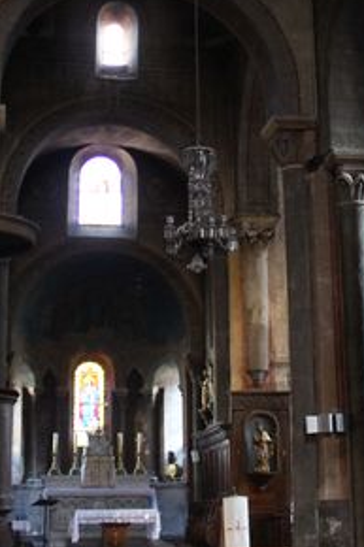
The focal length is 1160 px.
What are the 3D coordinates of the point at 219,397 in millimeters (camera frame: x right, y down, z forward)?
(774, 2475, 24098)

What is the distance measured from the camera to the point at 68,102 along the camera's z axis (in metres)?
24.9

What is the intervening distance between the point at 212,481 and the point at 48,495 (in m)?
3.72

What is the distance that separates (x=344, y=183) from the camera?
15547mm

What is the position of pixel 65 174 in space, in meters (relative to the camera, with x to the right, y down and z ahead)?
(-2.97, -2.52, 29.57)

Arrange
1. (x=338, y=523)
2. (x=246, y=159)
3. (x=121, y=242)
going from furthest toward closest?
(x=121, y=242)
(x=246, y=159)
(x=338, y=523)

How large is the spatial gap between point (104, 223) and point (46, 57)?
226 inches

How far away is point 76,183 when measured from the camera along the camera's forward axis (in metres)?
29.4

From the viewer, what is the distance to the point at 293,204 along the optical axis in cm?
1634

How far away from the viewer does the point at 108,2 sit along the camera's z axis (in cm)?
2503

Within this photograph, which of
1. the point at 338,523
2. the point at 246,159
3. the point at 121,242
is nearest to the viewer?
the point at 338,523

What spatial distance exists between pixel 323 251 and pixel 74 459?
55.5 ft

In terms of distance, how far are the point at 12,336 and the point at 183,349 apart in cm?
453

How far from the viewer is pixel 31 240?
10467mm

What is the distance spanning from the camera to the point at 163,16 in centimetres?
2521

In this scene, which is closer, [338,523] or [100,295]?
[338,523]

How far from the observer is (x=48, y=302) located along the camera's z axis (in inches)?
1249

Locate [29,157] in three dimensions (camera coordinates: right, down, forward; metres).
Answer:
(-3.27, -2.48, 24.89)

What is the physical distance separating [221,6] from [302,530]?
7.70 metres

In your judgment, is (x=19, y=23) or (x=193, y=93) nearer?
(x=19, y=23)

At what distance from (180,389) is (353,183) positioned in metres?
16.6

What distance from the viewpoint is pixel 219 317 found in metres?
24.7

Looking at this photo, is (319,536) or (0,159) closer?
(319,536)
